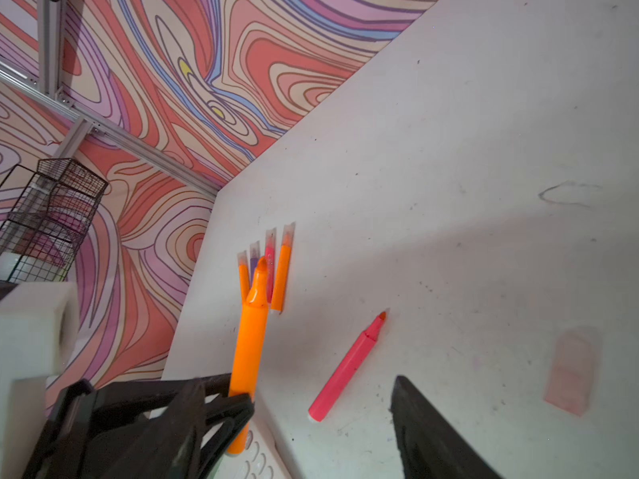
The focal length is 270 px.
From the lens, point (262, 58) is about 512 mm away.
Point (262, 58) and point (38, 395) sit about 564 mm from each other.
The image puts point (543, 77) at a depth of 245 mm.
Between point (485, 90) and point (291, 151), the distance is 351 mm.
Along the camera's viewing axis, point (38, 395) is 113 mm out.
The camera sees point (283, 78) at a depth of 541 mm.
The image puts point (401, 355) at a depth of 236 mm.
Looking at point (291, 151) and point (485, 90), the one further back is point (291, 151).
